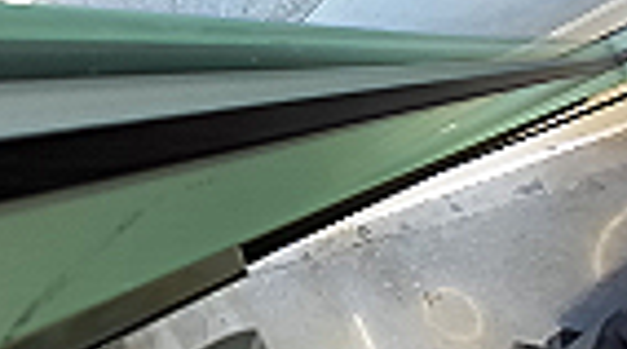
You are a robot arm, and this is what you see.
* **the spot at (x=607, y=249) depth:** 81.8cm
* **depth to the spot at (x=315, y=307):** 146.6cm
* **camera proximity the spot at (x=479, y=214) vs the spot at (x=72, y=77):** The spot at (x=72, y=77)
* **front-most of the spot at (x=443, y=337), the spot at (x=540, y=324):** The spot at (x=540, y=324)
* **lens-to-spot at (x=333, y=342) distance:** 145.2cm
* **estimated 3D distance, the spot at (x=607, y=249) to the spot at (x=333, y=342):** 95.0cm
